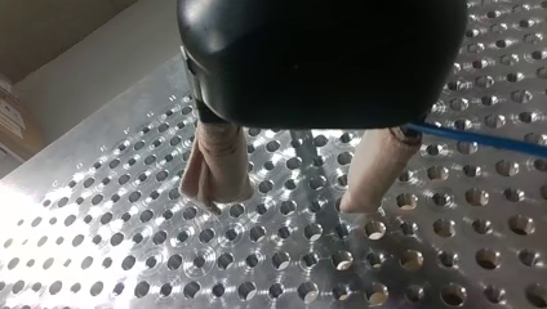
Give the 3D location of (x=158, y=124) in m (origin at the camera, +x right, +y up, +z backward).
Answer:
(-0.084, 0.030, -0.276)

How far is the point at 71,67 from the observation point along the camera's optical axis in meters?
1.995

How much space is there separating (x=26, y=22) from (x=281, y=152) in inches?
92.71

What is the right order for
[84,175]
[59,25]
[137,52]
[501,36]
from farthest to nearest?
1. [59,25]
2. [137,52]
3. [84,175]
4. [501,36]

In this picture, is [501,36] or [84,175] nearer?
[501,36]

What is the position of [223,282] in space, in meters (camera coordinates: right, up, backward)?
(-0.025, -0.054, -0.183)

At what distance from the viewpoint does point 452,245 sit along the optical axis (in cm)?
15.9

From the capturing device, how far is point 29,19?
80.17 inches

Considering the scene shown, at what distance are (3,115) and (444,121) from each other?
1.741m

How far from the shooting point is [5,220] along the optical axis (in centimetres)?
26.5

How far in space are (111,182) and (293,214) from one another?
0.428ft

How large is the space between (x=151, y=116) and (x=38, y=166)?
0.094 metres

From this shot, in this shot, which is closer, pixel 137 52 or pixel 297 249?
pixel 297 249

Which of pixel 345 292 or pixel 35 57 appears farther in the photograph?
pixel 35 57

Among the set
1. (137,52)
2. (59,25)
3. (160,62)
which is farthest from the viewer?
(59,25)

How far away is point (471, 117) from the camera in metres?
0.194

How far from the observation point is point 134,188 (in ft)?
0.795

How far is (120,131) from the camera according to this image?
0.285m

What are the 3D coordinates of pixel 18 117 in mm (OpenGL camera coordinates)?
(-1066, 201, -1616)

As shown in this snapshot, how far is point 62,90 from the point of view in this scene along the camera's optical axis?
1.866 metres

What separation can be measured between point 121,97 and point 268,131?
0.482 feet

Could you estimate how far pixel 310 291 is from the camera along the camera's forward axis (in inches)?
6.55

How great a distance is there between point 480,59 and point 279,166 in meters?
0.125
